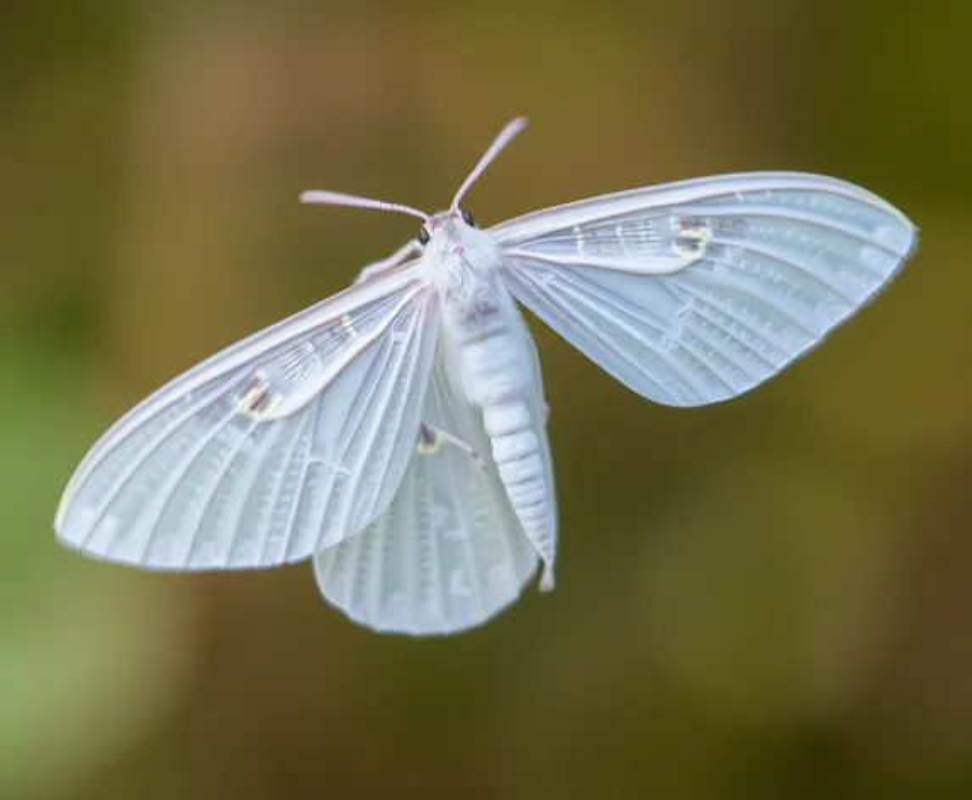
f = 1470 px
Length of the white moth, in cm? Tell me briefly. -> The estimate for the length of the white moth is 4.1 cm.
